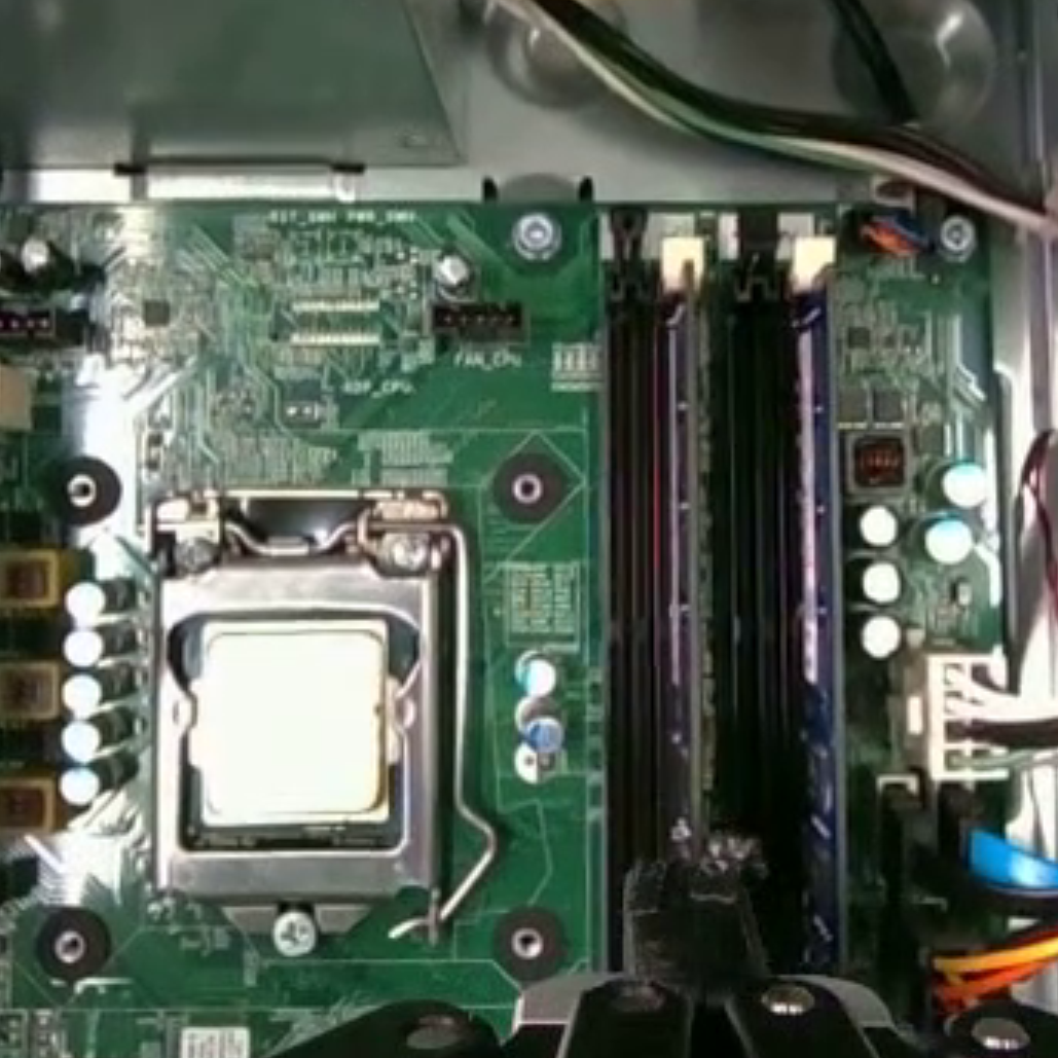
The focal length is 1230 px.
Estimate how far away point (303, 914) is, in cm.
19.8
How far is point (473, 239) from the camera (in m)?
0.211
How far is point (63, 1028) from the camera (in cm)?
19.9
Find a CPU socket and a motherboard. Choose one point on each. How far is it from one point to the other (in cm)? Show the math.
CPU socket: pixel (313, 606), depth ≈ 20.0 cm
Motherboard: pixel (195, 627), depth ≈ 20.0 cm
Offset across the image ≈ 1.9 cm
Depth offset = 20.0 − 20.0 = 0.0 cm
Distance = √(offset across the image² + depth offset²) = √(1.9² + 0.0²) = 1.9 cm
